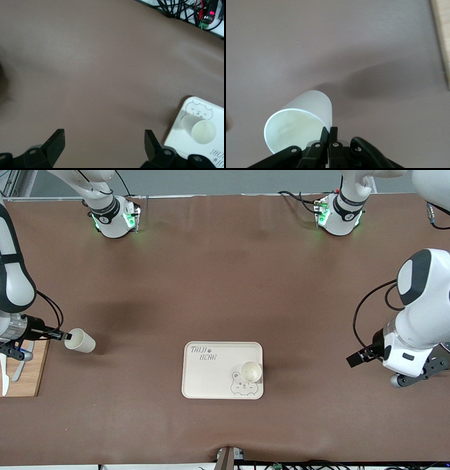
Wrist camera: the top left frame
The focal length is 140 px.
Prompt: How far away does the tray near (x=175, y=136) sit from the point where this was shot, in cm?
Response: About 47.8 cm.

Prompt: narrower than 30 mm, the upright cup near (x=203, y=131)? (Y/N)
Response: N.

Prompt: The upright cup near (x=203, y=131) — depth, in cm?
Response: About 39.1 cm.

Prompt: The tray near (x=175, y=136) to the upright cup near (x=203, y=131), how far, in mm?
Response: About 108 mm.

